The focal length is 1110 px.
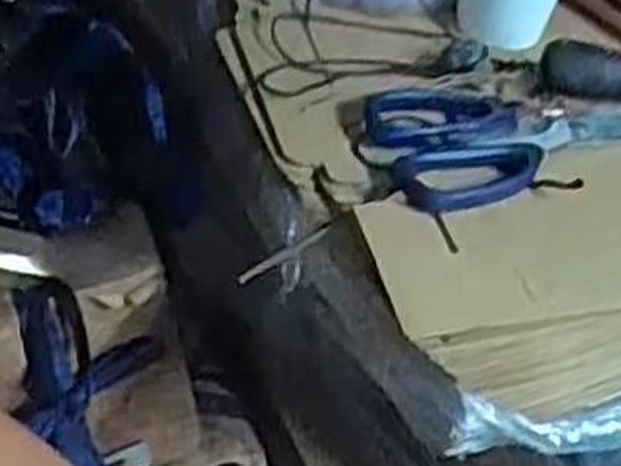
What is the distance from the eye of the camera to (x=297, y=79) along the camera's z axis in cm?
57.6

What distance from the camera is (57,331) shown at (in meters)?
0.59

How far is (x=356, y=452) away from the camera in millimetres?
711

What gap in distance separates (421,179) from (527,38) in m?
0.16

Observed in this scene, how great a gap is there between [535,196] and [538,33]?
15.4cm

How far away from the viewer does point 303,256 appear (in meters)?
0.52

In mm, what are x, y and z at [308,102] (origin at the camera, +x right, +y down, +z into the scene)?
(-1, -66, 569)

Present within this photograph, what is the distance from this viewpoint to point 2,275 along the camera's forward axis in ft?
1.92

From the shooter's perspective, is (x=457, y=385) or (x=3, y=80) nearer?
(x=457, y=385)

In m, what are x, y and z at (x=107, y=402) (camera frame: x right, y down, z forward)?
(-0.112, 0.094, 0.618)

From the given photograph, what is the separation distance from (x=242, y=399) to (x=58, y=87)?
0.829 ft

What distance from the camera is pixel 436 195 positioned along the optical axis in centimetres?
51.7

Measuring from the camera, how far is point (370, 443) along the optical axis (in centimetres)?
70.8

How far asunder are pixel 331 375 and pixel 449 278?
25.1 cm

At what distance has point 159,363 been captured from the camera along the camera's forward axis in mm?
629

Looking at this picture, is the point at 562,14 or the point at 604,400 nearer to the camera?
the point at 604,400

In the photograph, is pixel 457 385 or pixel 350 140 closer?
pixel 457 385

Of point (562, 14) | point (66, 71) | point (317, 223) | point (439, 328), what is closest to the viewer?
point (439, 328)

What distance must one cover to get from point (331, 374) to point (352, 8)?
0.24 meters

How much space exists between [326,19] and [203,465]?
285 millimetres

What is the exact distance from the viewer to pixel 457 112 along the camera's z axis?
0.55 m

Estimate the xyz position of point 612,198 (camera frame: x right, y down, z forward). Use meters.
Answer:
(0.144, -0.017, 0.528)

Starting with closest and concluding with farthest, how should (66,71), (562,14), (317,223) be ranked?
(317,223), (66,71), (562,14)
